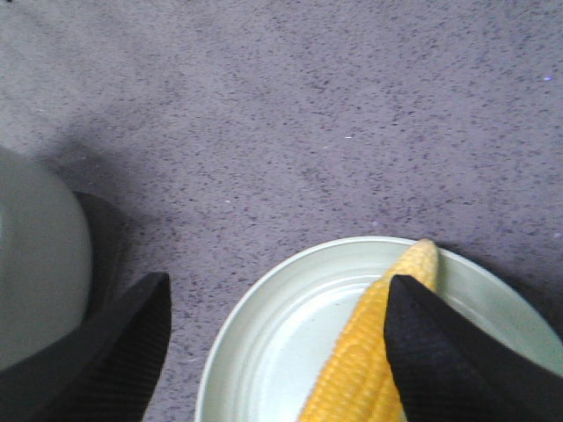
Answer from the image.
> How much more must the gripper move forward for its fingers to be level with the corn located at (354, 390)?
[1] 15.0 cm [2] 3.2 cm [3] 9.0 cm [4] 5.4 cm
[4] 5.4 cm
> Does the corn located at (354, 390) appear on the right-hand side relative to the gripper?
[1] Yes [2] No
[1] Yes
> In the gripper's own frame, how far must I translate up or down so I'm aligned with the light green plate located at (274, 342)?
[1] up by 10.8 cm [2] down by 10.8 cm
[2] down by 10.8 cm
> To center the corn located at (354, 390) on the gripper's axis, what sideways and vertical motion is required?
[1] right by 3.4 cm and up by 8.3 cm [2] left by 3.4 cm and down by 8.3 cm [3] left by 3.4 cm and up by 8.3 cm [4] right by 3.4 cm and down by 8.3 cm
[4] right by 3.4 cm and down by 8.3 cm
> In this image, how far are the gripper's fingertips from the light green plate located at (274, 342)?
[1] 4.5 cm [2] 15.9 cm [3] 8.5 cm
[2] 15.9 cm
